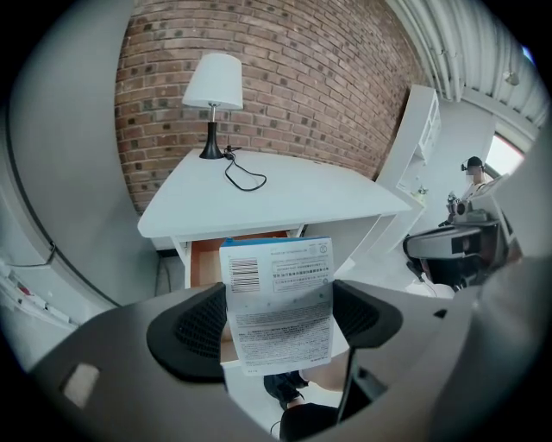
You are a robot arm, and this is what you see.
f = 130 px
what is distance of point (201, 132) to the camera About 519 mm from the camera.
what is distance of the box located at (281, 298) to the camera About 78 mm from the camera.
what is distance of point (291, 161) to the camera About 654 mm from the camera.
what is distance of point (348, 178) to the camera About 693 mm from the camera.
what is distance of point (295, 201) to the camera About 298 mm from the camera.
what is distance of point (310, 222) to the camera About 264 mm from the camera.
